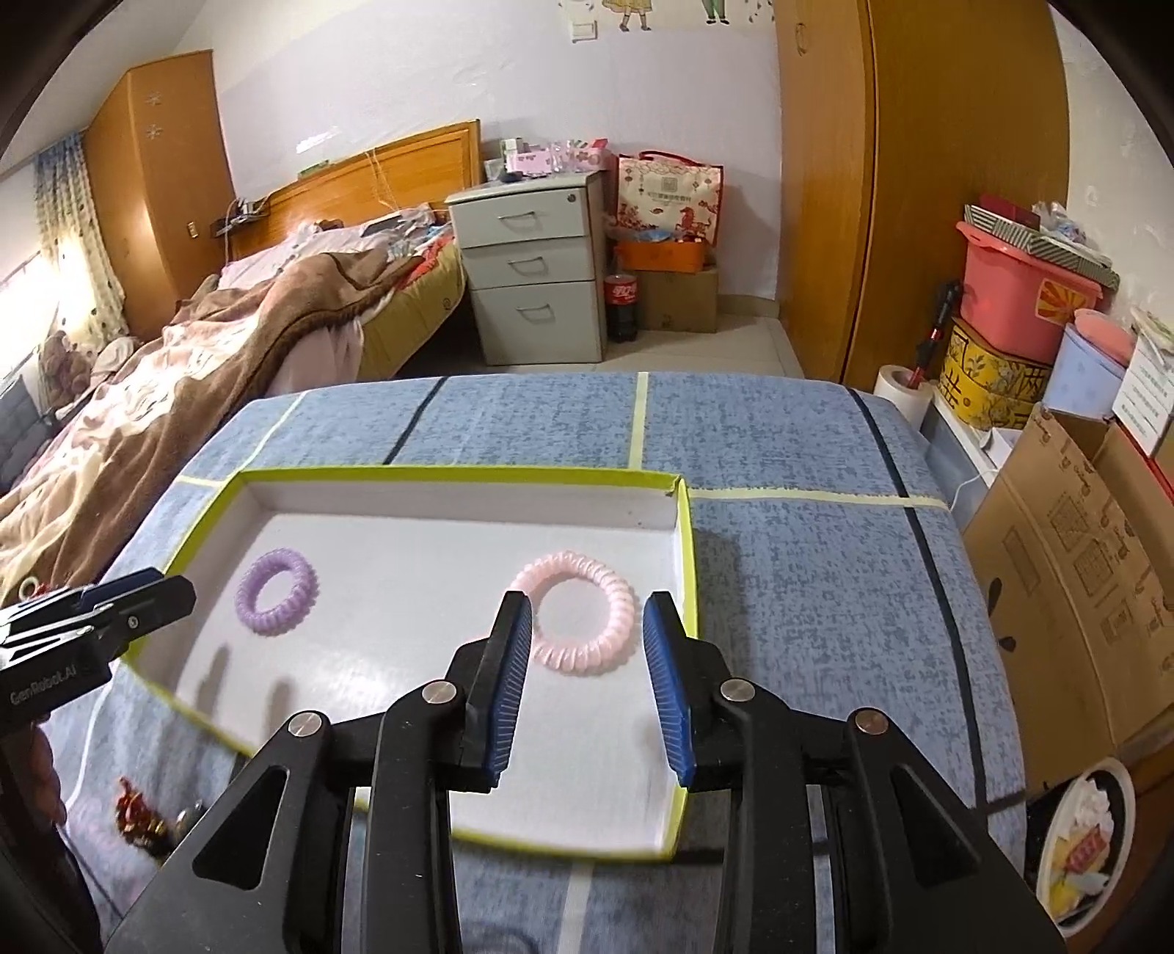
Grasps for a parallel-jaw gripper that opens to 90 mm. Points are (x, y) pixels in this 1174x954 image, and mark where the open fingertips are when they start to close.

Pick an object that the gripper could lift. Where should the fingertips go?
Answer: [[624, 820], [709, 834]]

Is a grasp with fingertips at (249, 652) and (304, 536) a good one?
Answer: Yes

